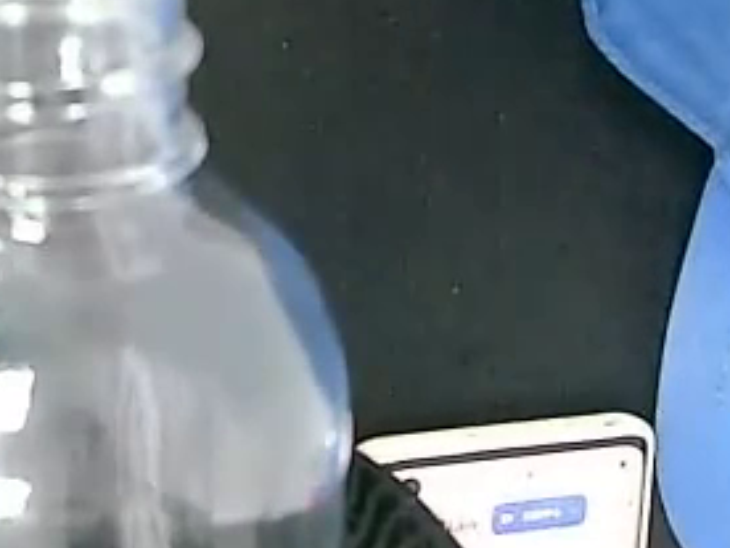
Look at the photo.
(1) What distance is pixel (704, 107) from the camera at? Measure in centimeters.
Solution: 24.2 cm
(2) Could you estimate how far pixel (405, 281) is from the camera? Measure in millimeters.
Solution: 255 mm
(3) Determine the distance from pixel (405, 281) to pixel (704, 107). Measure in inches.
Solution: 2.6 in
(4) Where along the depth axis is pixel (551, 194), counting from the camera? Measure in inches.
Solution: 10.5 in
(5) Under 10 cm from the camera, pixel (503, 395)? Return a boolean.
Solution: false
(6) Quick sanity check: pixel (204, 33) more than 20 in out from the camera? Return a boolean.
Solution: false
